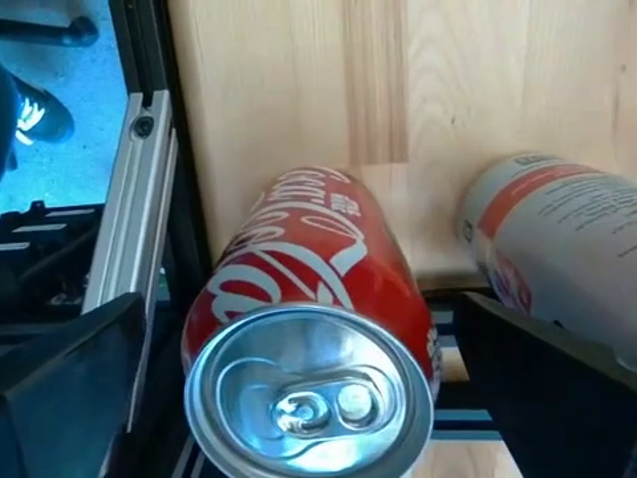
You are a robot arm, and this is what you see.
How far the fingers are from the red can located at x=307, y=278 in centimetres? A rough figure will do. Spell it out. Two centimetres.
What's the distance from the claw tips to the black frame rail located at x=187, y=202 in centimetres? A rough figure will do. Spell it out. Eleven centimetres.
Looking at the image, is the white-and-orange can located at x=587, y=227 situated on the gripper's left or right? Right.
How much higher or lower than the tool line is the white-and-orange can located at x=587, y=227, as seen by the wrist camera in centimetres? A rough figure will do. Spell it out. Up: two centimetres.
